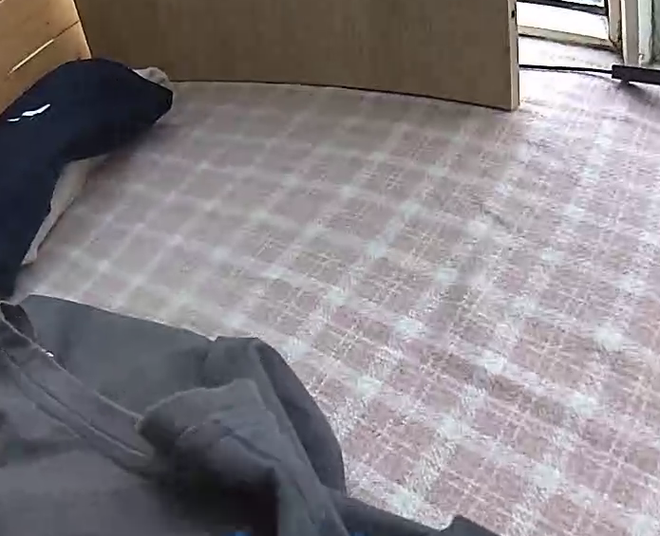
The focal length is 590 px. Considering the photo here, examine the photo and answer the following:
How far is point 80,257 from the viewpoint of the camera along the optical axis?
0.43m

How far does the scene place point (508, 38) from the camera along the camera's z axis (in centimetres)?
38.6

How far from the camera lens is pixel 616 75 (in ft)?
1.33

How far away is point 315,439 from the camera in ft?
0.79

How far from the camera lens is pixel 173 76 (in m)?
0.64

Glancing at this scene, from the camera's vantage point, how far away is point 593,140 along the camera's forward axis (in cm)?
36.1

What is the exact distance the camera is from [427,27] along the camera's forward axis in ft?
1.38

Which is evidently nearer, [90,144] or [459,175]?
[459,175]

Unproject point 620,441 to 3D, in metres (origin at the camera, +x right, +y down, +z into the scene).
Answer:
(0.124, 0.067, 0.217)

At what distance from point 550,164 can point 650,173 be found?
66 mm

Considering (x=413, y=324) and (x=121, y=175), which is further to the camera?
(x=121, y=175)

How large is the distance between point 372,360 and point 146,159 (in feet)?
1.07

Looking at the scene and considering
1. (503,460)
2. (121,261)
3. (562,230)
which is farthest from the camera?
(121,261)

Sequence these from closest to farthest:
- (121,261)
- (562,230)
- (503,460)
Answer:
1. (503,460)
2. (562,230)
3. (121,261)

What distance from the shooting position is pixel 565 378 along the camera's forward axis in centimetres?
24.6

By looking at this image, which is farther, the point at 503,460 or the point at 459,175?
the point at 459,175

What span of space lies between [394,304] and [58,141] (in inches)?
14.50

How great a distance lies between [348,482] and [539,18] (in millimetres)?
455

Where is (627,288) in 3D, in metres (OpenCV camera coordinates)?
(0.151, 0.005, 0.271)

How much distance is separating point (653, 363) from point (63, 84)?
22.86 inches

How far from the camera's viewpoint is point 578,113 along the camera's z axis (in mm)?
387

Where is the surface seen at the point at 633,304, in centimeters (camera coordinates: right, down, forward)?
(15.1, 1.2, 26.4)

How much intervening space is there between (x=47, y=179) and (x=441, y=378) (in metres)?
0.40
